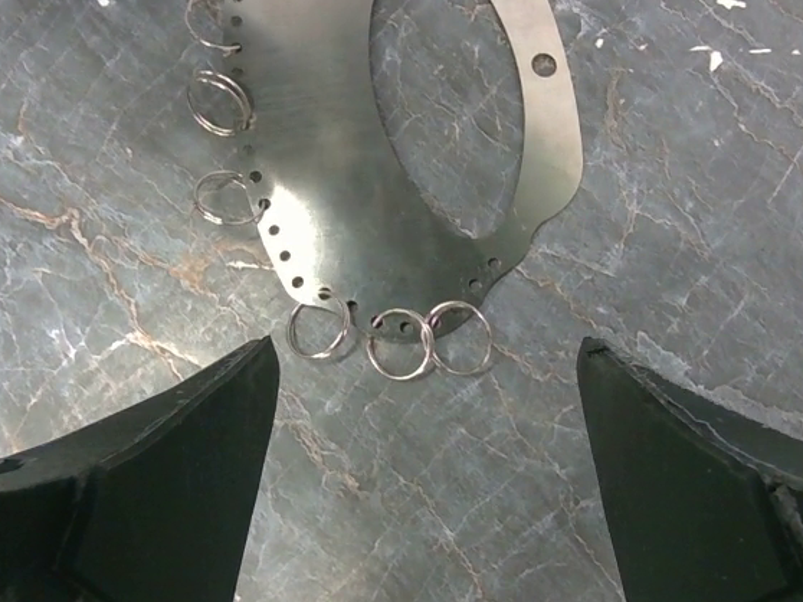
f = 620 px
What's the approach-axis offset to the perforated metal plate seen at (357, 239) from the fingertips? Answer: 0.062 meters.
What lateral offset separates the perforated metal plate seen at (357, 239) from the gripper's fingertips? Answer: 0.024 meters to the left.
